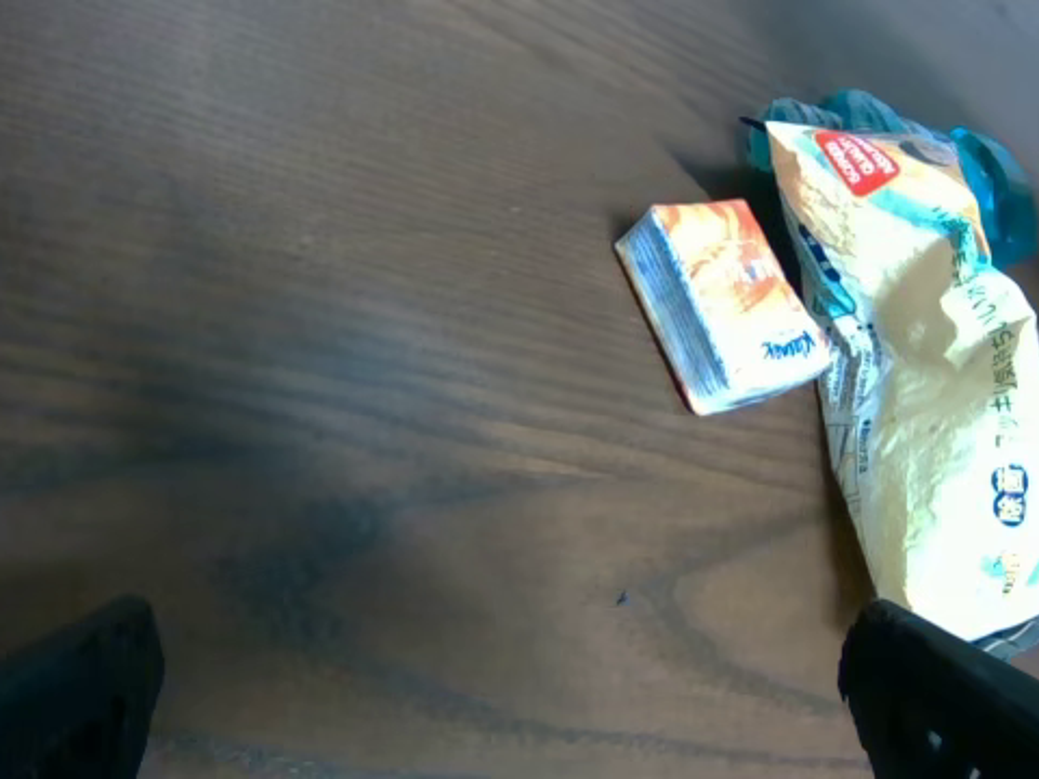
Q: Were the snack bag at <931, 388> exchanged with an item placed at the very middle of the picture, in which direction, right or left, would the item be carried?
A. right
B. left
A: A
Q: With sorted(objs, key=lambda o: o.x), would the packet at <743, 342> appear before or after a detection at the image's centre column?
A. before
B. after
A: B
